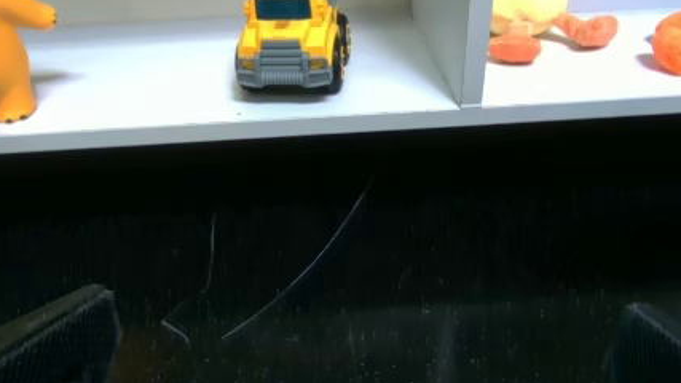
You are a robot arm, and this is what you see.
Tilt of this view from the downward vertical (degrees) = 52
